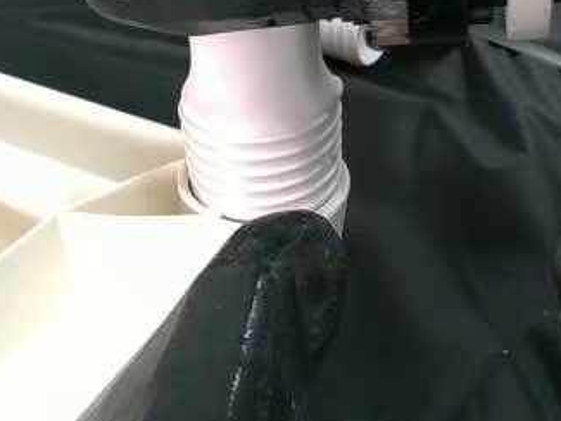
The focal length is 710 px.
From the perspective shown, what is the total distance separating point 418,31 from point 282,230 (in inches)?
3.70

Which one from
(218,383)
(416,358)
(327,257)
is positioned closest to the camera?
(218,383)

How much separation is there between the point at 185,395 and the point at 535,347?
0.194m

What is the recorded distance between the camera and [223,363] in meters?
0.065

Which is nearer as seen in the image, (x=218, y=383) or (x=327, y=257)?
(x=218, y=383)

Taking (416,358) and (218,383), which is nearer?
(218,383)

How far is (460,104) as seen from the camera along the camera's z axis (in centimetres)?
34.6

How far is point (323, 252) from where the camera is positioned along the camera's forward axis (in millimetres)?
92

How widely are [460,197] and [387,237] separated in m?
0.042

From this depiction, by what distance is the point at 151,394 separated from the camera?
0.064 meters

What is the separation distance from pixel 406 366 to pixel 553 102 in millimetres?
188

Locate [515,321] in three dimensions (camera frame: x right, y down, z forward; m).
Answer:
(0.081, 0.039, 0.238)

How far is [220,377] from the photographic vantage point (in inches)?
2.50

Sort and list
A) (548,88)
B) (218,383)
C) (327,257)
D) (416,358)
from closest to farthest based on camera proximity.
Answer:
1. (218,383)
2. (327,257)
3. (416,358)
4. (548,88)

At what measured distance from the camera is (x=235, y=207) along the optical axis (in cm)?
22.6

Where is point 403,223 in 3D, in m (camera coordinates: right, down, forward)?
(0.049, 0.005, 0.276)

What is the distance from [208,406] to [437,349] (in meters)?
0.181

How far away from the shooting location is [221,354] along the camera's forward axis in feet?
0.216

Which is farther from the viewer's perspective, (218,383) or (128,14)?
(128,14)

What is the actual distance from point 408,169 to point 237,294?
0.241m

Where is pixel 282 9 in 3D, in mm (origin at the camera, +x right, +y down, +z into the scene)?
(0, -45, 157)

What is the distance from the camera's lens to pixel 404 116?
0.340 m

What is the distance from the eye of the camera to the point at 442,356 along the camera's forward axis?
0.228 metres
